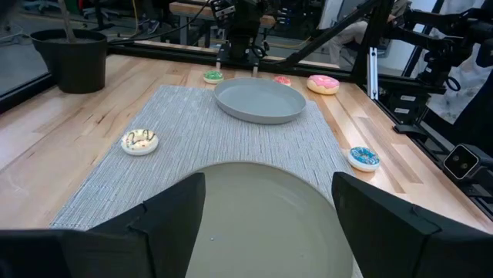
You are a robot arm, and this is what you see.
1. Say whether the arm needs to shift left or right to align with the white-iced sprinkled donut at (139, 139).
left
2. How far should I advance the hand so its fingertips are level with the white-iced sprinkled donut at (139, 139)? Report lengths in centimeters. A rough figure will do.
24
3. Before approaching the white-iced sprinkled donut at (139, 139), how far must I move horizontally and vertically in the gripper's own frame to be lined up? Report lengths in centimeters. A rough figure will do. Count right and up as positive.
(-17, -6)
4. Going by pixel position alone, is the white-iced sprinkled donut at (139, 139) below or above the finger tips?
above
